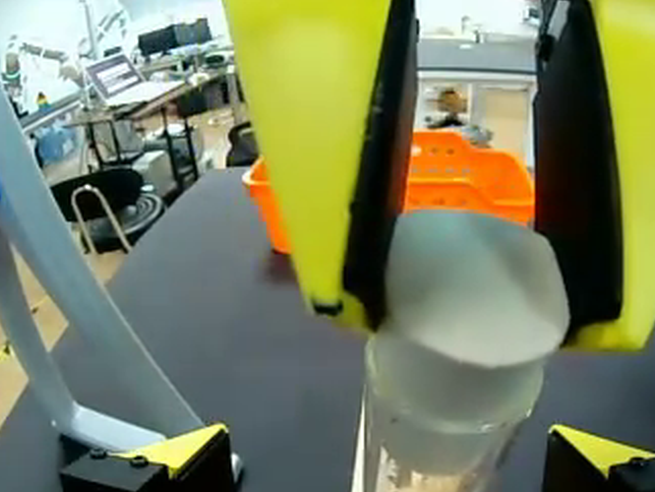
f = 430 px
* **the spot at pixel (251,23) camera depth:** 7.4 cm
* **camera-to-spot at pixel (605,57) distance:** 6.2 cm
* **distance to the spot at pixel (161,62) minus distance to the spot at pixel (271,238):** 435.6 cm
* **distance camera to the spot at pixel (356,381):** 30.4 cm
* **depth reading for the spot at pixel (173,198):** 244.6 cm
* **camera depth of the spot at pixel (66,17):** 419.9 cm
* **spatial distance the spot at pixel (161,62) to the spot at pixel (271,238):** 534.6 cm
